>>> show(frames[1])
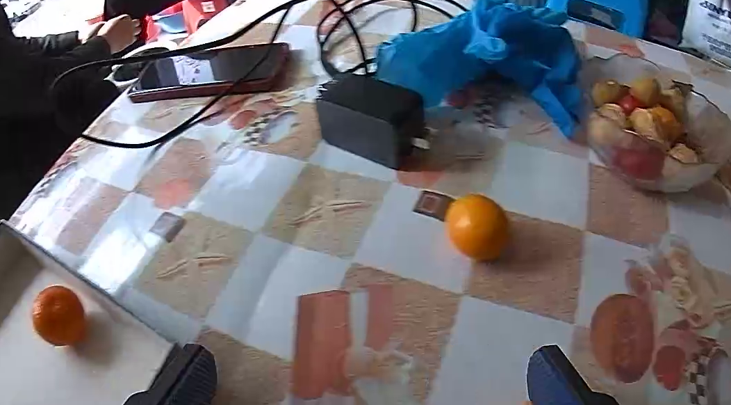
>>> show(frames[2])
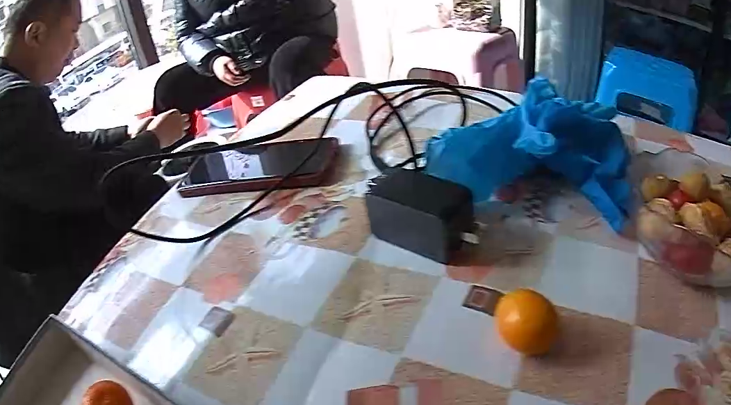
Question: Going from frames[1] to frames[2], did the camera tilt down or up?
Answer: up

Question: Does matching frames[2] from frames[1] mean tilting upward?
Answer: yes

